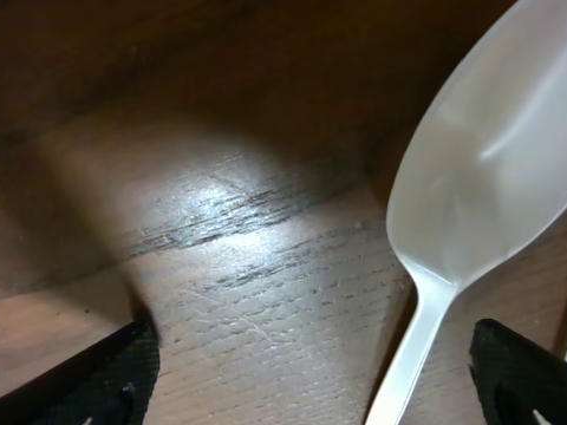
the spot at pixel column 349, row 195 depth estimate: 0.08 m
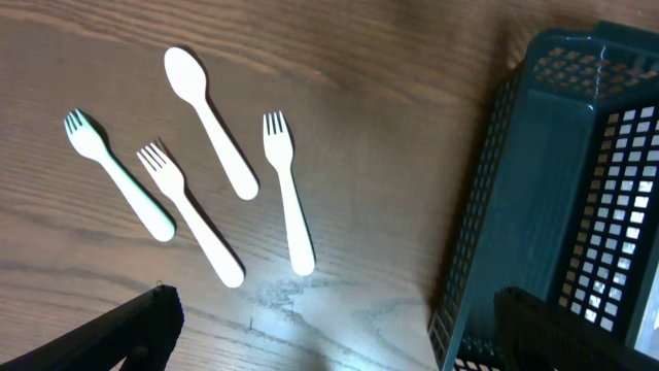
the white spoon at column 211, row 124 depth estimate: 0.32 m
